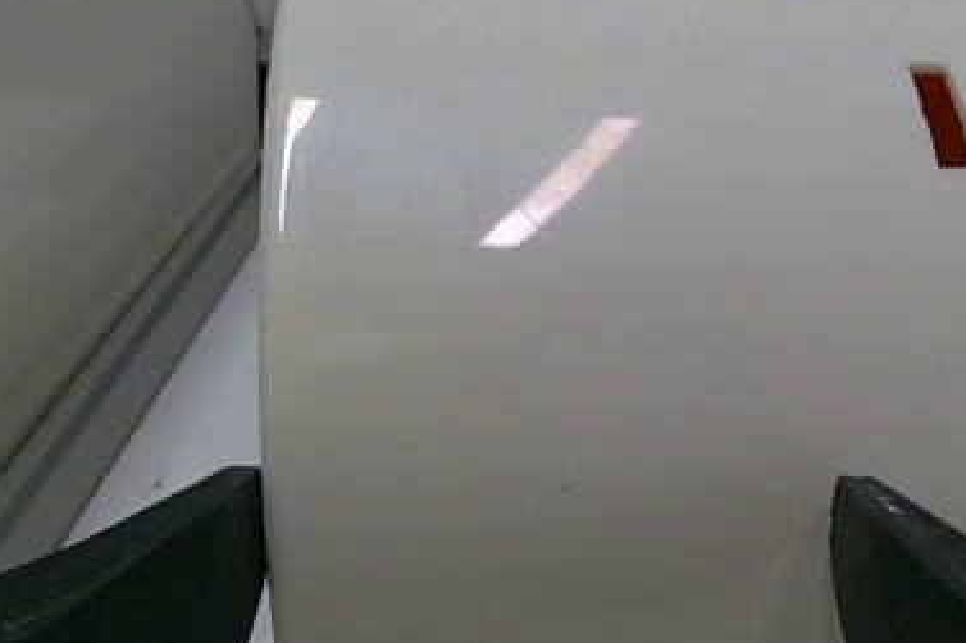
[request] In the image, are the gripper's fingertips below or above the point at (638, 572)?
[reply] above
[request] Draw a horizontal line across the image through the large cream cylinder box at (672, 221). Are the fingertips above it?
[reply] no
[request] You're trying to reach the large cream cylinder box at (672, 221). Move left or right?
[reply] right
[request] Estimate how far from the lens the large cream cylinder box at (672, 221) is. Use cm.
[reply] 14.6
